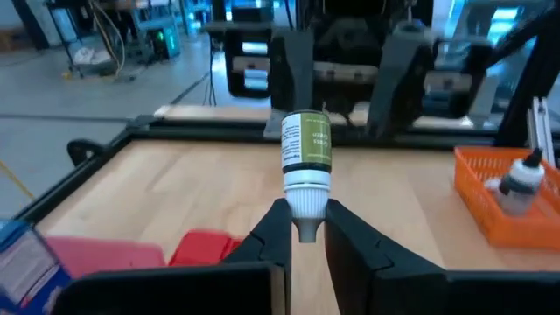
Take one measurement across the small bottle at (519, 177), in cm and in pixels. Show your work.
Physical size ≈ 4.1 cm
Endpoints: (511, 166), (534, 197)
Size in the image = √((534 − 511)² + (197 − 166)²) = 39 px
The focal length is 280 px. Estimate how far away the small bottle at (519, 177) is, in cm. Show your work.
Distance = focal length × physical size / size in the image = 280 × 4.1 / 39 = 29.4 cm
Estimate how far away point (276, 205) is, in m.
0.101
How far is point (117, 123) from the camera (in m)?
2.576
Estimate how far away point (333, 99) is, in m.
0.220
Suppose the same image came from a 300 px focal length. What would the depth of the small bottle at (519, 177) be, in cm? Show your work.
Distance = focal length × physical size / size in the image = 300 × 4.1 / 39 = 31.5 cm
